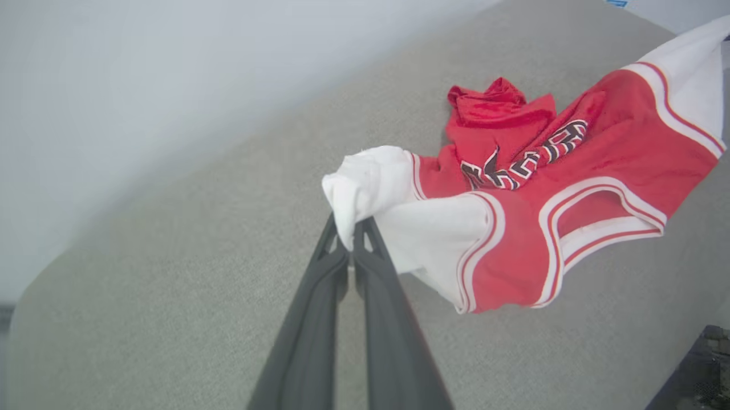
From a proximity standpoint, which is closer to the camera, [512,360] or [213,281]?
[512,360]

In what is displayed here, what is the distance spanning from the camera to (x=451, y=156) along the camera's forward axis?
31.0cm

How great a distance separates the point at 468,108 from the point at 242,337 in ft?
1.208

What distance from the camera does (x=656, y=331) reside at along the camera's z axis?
0.260m

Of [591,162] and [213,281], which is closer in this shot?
[591,162]

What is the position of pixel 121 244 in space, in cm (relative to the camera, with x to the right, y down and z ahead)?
(-31.3, 6.4, 34.6)

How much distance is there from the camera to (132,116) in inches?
17.30

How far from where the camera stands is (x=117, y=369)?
0.266 meters

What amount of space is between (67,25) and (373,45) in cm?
50.3

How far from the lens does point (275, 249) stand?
0.315m

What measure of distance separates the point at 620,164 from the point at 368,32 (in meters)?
0.513

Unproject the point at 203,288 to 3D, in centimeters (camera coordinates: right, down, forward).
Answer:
(-17.7, 10.3, 30.0)

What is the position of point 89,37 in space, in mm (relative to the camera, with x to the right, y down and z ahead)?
(-364, -208, 343)

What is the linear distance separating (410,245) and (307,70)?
53.1cm

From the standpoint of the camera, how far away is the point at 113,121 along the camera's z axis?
1.407 ft

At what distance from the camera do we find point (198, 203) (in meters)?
0.364

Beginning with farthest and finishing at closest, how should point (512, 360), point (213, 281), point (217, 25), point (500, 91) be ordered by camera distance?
point (217, 25) > point (500, 91) > point (213, 281) > point (512, 360)

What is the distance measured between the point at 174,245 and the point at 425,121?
36.5cm

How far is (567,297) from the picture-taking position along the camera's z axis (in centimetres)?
27.5

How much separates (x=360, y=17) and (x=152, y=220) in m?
0.510

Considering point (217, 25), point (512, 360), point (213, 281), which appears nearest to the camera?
point (512, 360)

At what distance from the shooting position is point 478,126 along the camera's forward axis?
13.22 inches
